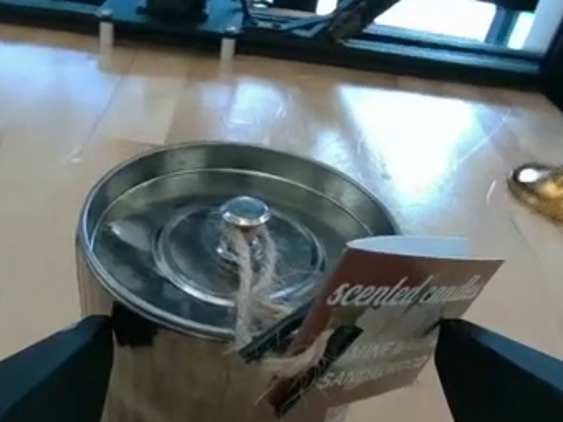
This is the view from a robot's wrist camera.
the holder seen at (227, 356) left/right from fingers: Left 0.4 in.
